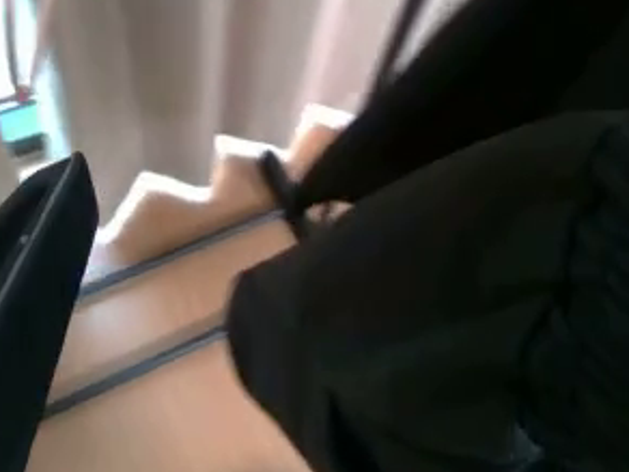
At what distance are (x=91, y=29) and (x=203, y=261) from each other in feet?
1.795

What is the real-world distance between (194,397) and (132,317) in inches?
6.90

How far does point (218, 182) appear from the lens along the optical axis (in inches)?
53.11

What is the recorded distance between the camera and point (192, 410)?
117.8 cm

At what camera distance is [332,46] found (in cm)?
122.3

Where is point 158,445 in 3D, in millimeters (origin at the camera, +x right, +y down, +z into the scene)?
(-251, 335, 1148)

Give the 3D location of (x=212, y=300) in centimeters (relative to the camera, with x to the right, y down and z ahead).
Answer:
(-18.0, 11.2, 125.1)

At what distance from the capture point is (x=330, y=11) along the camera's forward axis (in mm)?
1008

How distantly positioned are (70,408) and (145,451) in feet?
0.463

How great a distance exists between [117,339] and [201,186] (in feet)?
1.006

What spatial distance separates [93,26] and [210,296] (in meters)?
0.566

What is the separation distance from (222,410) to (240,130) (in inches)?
19.58

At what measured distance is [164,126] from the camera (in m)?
1.099

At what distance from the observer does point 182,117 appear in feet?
3.506

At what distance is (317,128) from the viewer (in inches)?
56.29

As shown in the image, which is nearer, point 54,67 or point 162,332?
point 54,67

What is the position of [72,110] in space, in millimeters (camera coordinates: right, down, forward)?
(-304, -158, 877)

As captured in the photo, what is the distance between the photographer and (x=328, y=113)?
1409mm

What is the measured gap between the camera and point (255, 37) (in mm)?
1046
